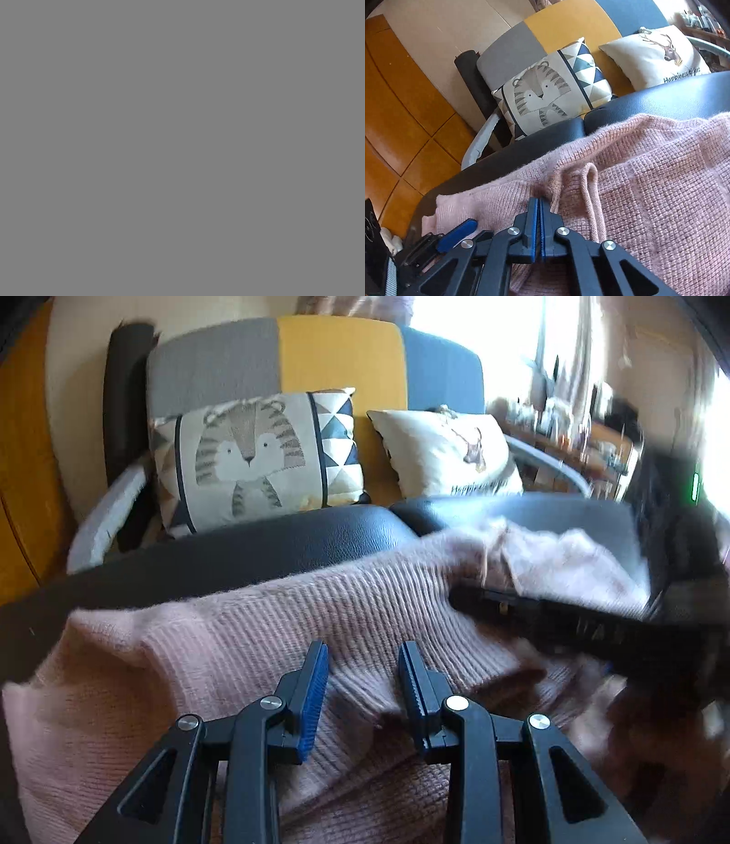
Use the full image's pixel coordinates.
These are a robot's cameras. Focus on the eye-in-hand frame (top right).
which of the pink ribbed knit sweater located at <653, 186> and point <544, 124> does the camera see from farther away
point <544, 124>

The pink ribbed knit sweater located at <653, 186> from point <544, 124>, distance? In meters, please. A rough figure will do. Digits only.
0.58

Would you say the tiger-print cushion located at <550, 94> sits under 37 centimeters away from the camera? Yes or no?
No.

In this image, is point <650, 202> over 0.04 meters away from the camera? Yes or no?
Yes.

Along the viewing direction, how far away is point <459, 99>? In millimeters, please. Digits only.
1061

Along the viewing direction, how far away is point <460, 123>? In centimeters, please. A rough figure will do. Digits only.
116

